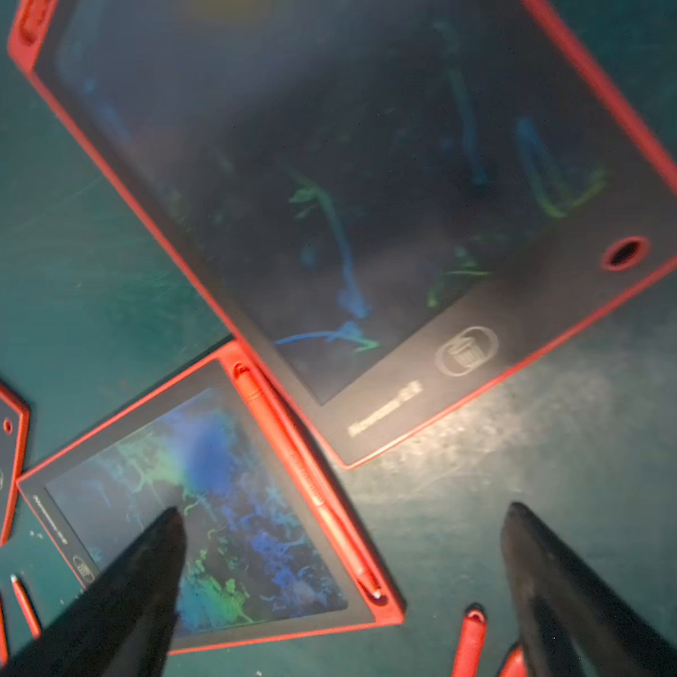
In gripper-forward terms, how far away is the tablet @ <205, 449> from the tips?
about 8.2 cm
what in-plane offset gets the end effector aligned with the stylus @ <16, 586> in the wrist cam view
left 26.1 cm and down 22.6 cm
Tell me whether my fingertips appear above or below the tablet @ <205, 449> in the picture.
below
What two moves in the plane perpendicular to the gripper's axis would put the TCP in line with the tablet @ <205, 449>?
left 7.1 cm and down 5.2 cm
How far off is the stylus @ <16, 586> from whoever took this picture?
about 30.4 cm
